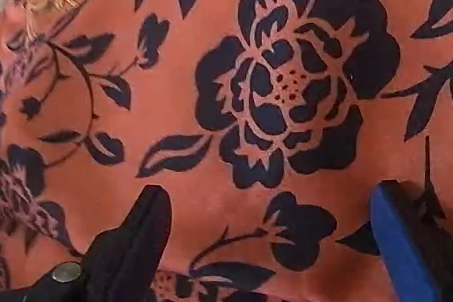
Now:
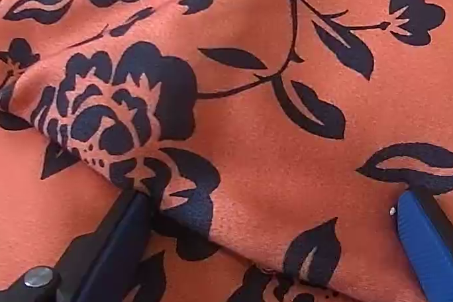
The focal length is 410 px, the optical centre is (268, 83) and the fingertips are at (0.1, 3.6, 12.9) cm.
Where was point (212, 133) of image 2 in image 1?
[58, 186]
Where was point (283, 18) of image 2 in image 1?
[83, 94]
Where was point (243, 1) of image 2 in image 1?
[58, 97]
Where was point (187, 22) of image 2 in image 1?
[30, 124]
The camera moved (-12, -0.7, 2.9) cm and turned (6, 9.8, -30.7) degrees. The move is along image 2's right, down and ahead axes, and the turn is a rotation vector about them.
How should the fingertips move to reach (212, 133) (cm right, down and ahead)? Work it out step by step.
Same point in image 1: (58, 186)
Lens distortion: too large to triangulate
Estimated depth ~ 11.8 cm
Right of the camera = (x - centre x) * depth / focal length = (212 - 268) * 11.8 / 410 = -1.6 cm
Down from the camera = (y - centre y) * depth / focal length = (133 - 83) * 11.8 / 410 = 1.4 cm
Offset = (right, down, depth) - fingertips = (-1.6, 1.4, 11.8) - (0.1, 3.6, 12.9) = (-1.7, -2.2, -1.1) cm
Between the fingers? no
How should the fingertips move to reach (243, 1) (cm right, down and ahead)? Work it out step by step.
Same point in image 1: (58, 97)
Lens distortion: too large to triangulate
Estimated depth ~ 13.9 cm
Right of the camera = (x - centre x) * depth / focal length = (243 - 268) * 13.9 / 410 = -0.8 cm
Down from the camera = (y - centre y) * depth / focal length = (1 - 83) * 13.9 / 410 = -2.8 cm
Offset = (right, down, depth) - fingertips = (-0.8, -2.8, 13.9) - (0.1, 3.6, 12.9) = (-0.9, -6.4, 1.0) cm
Between the fingers? no
